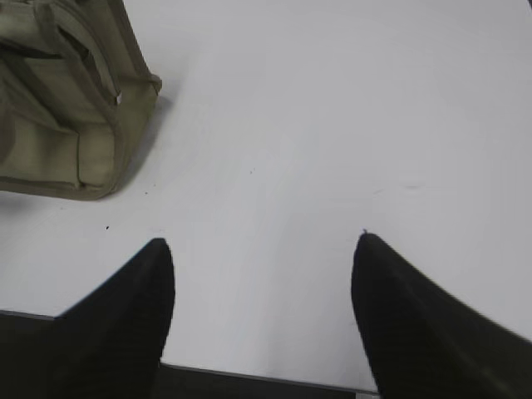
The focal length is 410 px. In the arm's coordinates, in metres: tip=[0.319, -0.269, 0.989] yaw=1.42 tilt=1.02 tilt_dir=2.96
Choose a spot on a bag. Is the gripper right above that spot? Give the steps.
Bag: pixel (80, 89)
Spot straight below the gripper: (247, 378)
Gap right in the picture ≈ -0.131 m
Gap up in the picture ≈ 0.191 m
Picture right, in the arm's axes = (cos(yaw), sin(yaw)) = (cos(1.42), sin(1.42)) = (0.150, 0.989)
Picture up, in the arm's axes = (-sin(yaw), cos(yaw)) = (-0.989, 0.150)
Move = gap right × picture right + gap up × picture up = -0.131 × (0.150, 0.989) + 0.191 × (-0.989, 0.150) = (-0.209, -0.101) m
Goal = tip + move = (0.319, -0.269) + (-0.209, -0.101) = (0.110, -0.370) m
Distance to move = √((-0.209)² + (-0.101)²) = 0.232 m
Lined up (within 0.02 m)? 0.232 ≥ 0.02, so no
